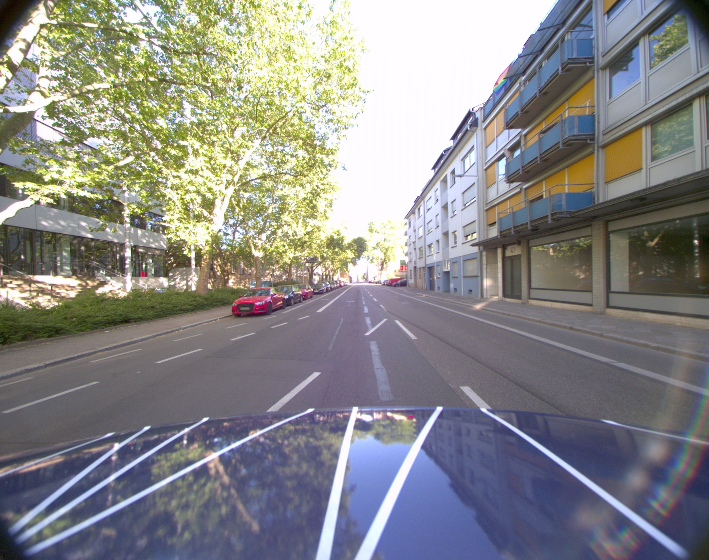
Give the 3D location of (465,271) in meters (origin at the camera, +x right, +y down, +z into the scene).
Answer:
(9.12, -0.97, 20.64)

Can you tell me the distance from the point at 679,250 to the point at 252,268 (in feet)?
193

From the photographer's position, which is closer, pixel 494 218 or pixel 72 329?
pixel 72 329

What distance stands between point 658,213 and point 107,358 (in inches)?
612

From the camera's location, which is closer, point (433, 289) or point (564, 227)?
point (564, 227)

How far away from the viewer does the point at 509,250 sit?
14.6m

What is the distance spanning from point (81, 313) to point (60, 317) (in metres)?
0.52

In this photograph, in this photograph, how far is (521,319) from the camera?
9.84m

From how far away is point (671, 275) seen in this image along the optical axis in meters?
12.7

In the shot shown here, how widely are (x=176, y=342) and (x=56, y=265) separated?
1918 cm

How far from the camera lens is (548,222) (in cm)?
950

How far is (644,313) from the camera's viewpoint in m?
7.70

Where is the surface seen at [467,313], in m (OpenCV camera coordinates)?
(5.52, 1.50, 12.28)

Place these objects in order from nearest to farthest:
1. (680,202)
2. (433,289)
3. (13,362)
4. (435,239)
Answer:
1. (13,362)
2. (680,202)
3. (435,239)
4. (433,289)

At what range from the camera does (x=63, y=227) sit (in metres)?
18.1

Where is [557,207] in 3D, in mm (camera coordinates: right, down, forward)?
(7359, -2735, 9113)

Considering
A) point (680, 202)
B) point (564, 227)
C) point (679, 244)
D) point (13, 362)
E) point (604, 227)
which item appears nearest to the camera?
point (13, 362)

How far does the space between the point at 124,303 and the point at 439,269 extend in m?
25.5

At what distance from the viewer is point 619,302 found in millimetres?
8408

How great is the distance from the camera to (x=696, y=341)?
580cm

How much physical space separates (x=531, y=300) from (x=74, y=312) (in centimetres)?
1900

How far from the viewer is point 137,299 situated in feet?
38.6
